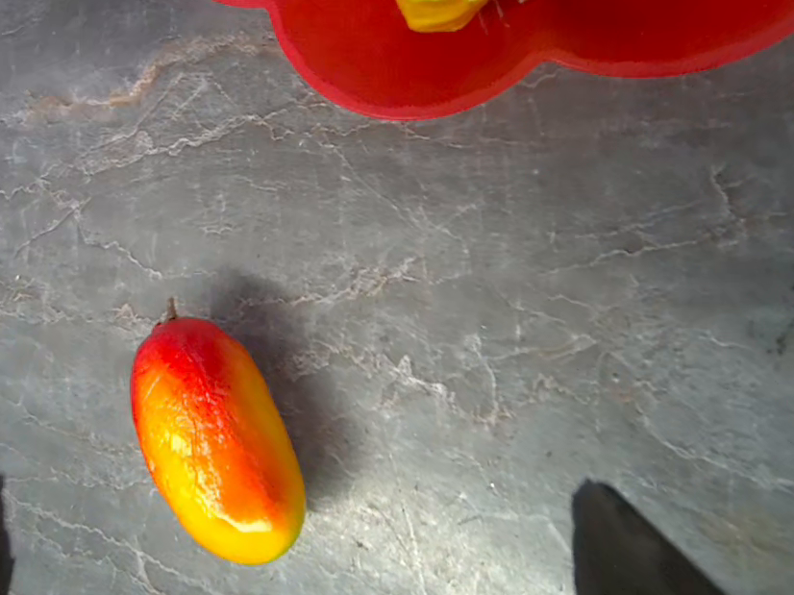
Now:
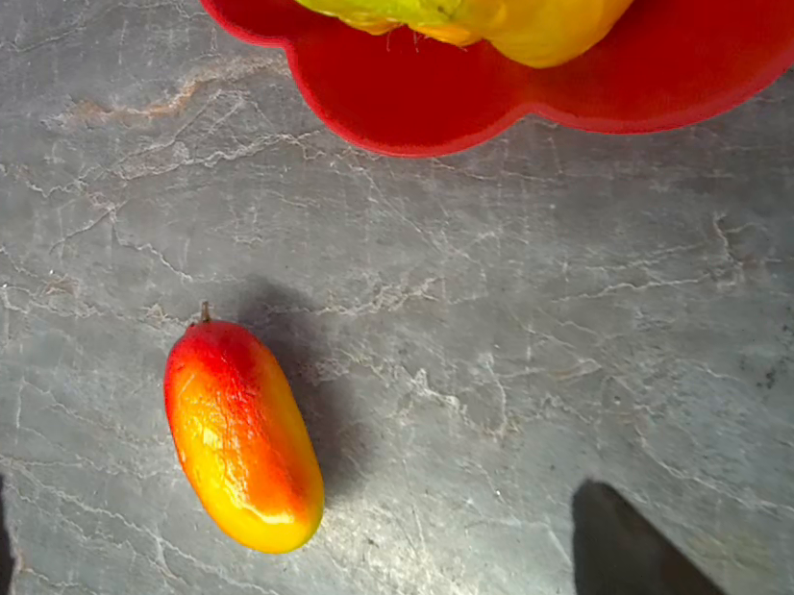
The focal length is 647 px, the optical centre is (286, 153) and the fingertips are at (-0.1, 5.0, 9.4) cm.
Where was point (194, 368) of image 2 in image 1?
[159, 370]
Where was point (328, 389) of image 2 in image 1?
[307, 384]
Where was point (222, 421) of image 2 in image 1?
[190, 425]
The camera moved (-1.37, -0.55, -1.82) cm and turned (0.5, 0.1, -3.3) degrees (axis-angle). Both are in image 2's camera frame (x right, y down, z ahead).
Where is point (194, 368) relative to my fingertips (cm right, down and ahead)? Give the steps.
Match in image 1: (159, 370)
Lens distortion: small
Without the rotation = (159, 370) rotated by (-0.5, -0.1, 3.3) degrees = (145, 369)
Parallax in x = 145 − 194 = -49 px
Pixels from centre = 145 − 286 = -141 px
Depth = (focal length × move right − pixels from centre × move ahead) / parallax = (647 × (-1.37) − (-141) × (-1.82)) / (-49) = (-886.39 − 256.62) / (-49) = -1143.01 / (-49) = 23.3 cm
Right of the camera ≈ -3.3 cm
Down from the camera ≈ 7.3 cm
Offset = (right, down, depth) − fingertips = (-3.3, 7.3, 23.3) − (-0.1, 5.0, 9.4) = (-3.2, 2.3, 13.9) cm
Between the fingers? no
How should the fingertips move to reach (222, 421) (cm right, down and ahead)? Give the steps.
Match in image 1: (190, 425)
Lens distortion: small
Without the rotation = (190, 425) rotated by (-0.5, -0.1, 3.3) degrees = (173, 426)
Parallax in x = 173 − 222 = -49 px
Pixels from centre = 173 − 286 = -113 px
Depth = (focal length × move right − pixels from centre × move ahead) / parallax = (647 × (-1.37) − (-113) × (-1.82)) / (-49) = (-886.39 − 205.66) / (-49) = -1092.05 / (-49) = 22.3 cm
Right of the camera ≈ -2.2 cm
Down from the camera ≈ 8.6 cm
Offset = (right, down, depth) − fingertips = (-2.2, 8.6, 22.3) − (-0.1, 5.0, 9.4) = (-2.1, 3.6, 12.9) cm
Between the fingers? no
